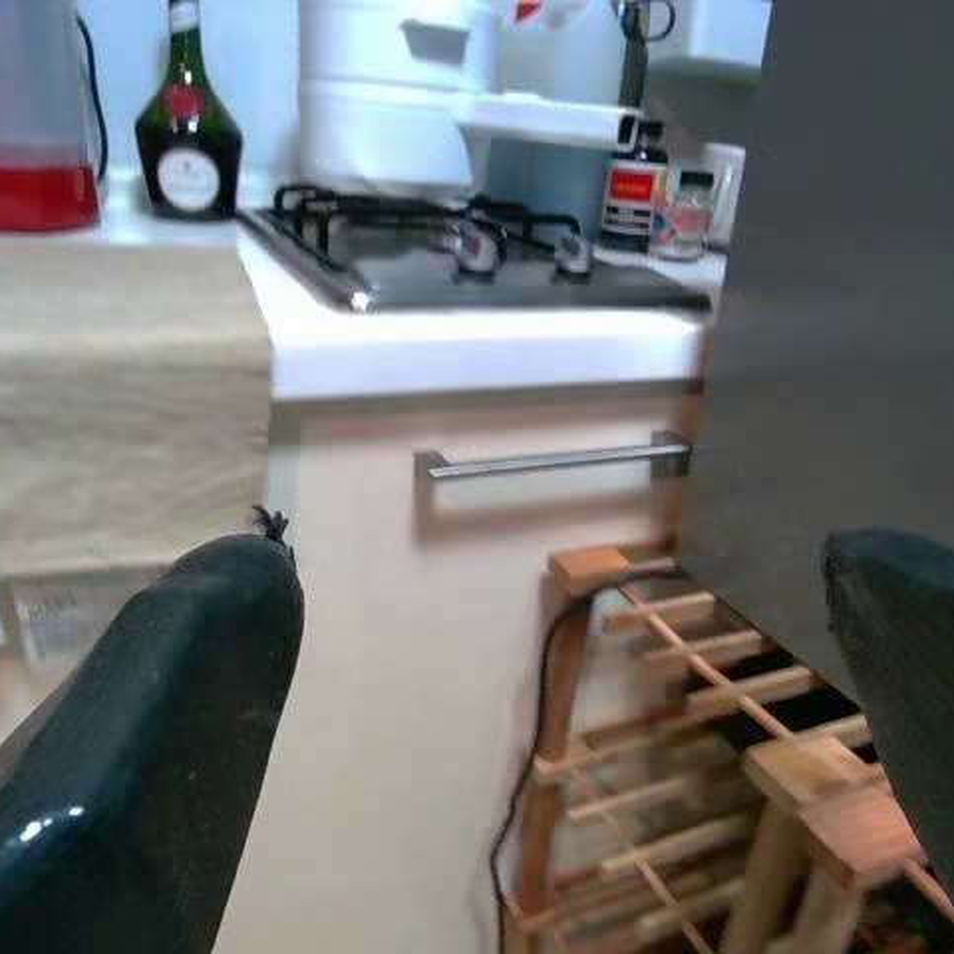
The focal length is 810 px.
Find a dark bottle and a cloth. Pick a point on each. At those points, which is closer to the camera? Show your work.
Dark bottle: at (187, 134), depth ≈ 76.3 cm
Cloth: at (64, 398), depth ≈ 39.9 cm
Depths: 39.9 < 76.3
Closer to the camera: cloth
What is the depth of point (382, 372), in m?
0.475
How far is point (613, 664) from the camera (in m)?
0.623
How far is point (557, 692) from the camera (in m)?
0.610
